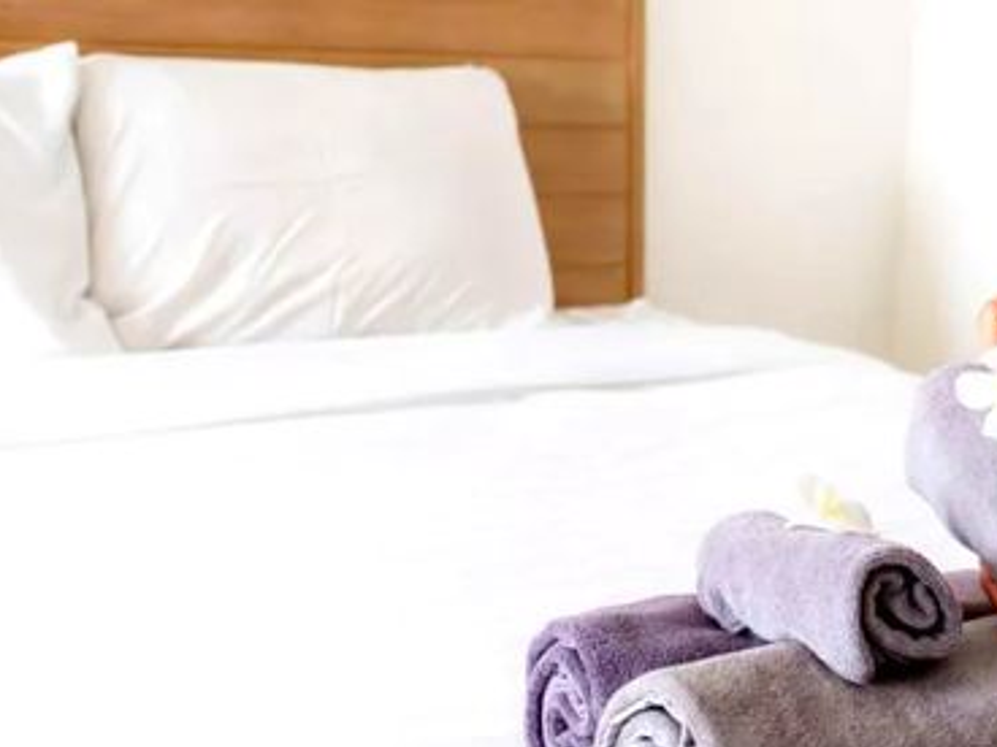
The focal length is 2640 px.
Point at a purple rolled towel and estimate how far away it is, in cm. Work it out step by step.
Pixel: (827, 594)
Edges: (697, 556), (957, 631)
Size in pixels = sqrt((957 - 697)**2 + (631 - 556)**2) = 271 px
Real size ~ 16.4 cm
Depth = focal length * real size / size in pixels = 2640 * 16.4 / 271 = 159.8 cm
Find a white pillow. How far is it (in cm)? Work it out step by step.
Pixel: (307, 198)
Edges: (85, 182), (535, 220)
Size in pixels = sqrt((535 - 85)**2 + (220 - 182)**2) = 452 px
Real size ~ 54.0 cm
Depth = focal length * real size / size in pixels = 2640 * 54.0 / 452 = 315.4 cm
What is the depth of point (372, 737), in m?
1.77
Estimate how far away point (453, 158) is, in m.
3.32
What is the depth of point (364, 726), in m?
1.79
